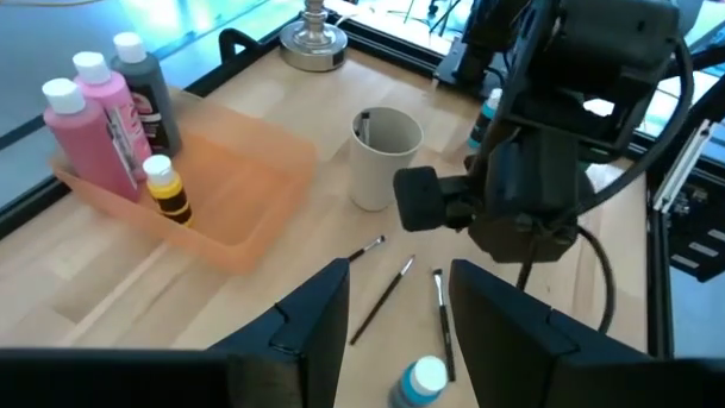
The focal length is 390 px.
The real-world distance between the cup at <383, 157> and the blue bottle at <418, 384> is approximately 23.2 cm.
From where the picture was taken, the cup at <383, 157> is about 42.7 cm away.
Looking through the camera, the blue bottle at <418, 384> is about 30.1 cm away.
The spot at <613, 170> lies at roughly 65.8 cm from the camera.
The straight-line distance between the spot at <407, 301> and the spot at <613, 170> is 46.6 cm.
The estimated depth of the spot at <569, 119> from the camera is 23.3 cm.
